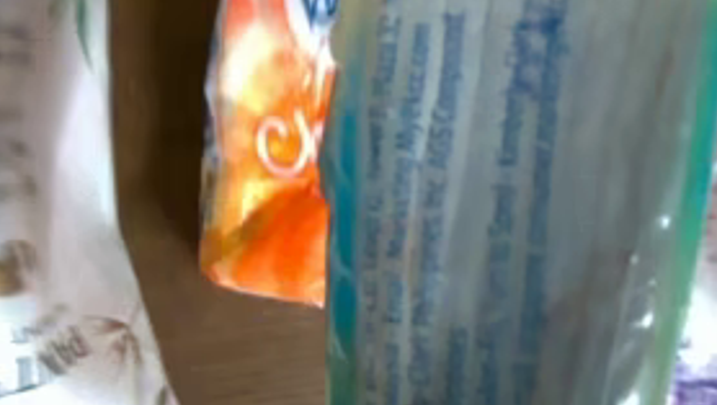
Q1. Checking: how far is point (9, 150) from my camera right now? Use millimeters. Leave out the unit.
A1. 132

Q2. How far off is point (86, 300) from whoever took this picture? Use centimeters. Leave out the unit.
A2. 14.9

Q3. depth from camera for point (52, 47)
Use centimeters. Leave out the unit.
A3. 13.9

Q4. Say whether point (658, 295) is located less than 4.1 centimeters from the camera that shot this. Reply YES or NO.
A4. NO

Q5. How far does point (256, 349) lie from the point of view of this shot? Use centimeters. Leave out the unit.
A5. 20.3

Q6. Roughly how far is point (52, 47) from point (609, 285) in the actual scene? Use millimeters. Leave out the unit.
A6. 108

